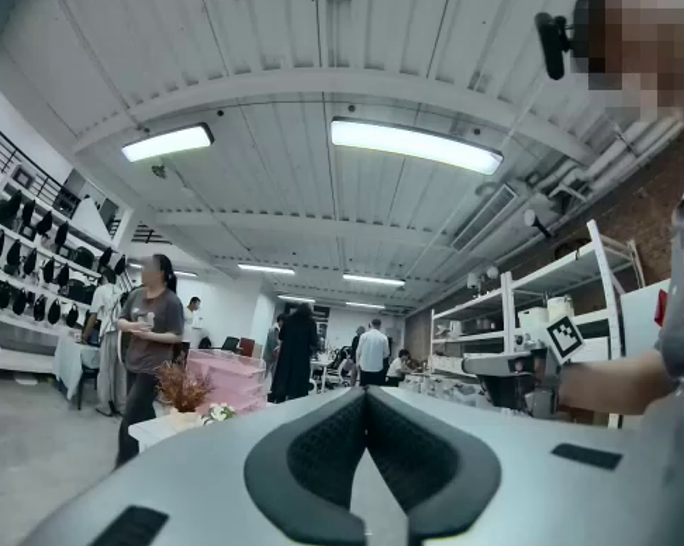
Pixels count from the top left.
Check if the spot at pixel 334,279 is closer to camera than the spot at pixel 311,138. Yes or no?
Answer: No
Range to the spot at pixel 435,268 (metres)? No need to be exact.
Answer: 3.9
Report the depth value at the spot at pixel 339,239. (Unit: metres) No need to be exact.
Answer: 3.5
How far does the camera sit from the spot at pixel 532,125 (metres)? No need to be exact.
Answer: 1.0
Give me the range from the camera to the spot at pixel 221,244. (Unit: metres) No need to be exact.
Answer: 4.3
